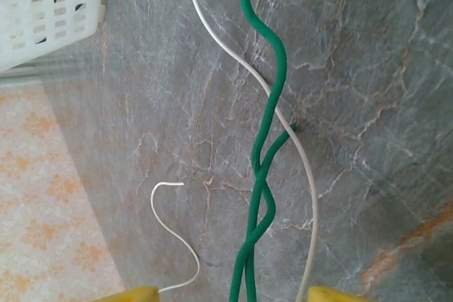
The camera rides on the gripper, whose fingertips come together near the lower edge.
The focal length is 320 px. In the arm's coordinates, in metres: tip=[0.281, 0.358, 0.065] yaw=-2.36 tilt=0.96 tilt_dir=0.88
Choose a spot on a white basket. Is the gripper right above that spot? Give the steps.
White basket: at (17, 26)
Spot straight below the gripper: (335, 240)
Offset right in the image ≈ -0.188 m
Offset up in the image ≈ 0.064 m
Image right, in the arm's axes = (cos(yaw), sin(yaw)) = (cos(-2.36), sin(-2.36)) = (-0.710, -0.704)
Image up, in the arm's axes = (-sin(yaw), cos(yaw)) = (0.704, -0.710)
Move = offset right × image right + offset up × image up = -0.188 × (-0.710, -0.704) + 0.064 × (0.704, -0.710) = (0.179, 0.087) m
Target = tip + move = (0.281, 0.358) + (0.179, 0.087) = (0.460, 0.445) m
Length of the move = √(0.179² + 0.087²) = 0.199 m
Lined up (within 0.02 m)? 0.199 ≥ 0.02, so no
